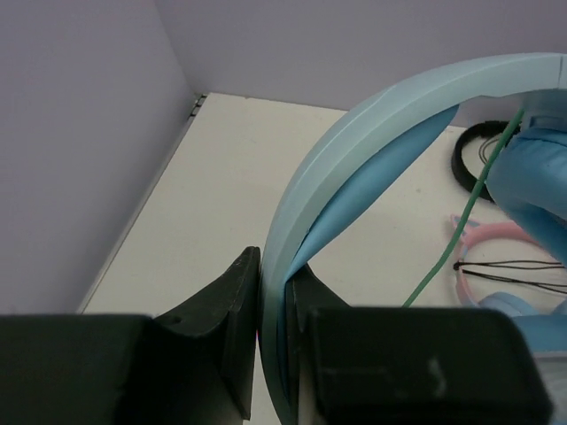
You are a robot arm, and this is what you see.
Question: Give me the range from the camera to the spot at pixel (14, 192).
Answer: Roughly 44.4 cm.

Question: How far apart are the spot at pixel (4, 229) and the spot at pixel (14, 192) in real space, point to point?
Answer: Roughly 5.0 cm.

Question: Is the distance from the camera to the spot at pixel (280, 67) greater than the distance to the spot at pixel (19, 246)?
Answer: Yes.

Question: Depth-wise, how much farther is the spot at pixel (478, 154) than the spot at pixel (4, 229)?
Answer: Roughly 14.2 cm.

